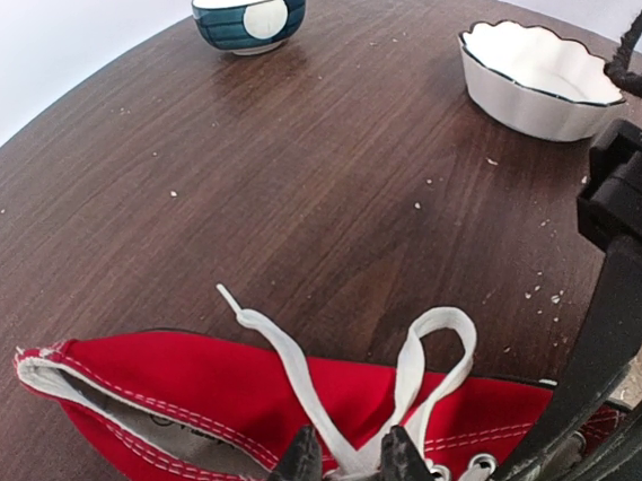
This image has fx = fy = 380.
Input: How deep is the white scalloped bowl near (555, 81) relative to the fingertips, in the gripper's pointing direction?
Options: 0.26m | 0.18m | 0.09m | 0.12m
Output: 0.26m
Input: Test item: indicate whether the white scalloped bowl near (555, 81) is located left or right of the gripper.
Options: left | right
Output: right
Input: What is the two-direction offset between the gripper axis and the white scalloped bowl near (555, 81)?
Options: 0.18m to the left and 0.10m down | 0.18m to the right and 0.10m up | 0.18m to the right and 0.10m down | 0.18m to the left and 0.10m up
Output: 0.18m to the right and 0.10m up
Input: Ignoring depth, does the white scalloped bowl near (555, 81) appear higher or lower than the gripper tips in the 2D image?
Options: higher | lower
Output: higher
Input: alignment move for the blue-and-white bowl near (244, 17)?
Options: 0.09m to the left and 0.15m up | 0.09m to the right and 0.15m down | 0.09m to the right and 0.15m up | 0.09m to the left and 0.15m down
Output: 0.09m to the left and 0.15m up
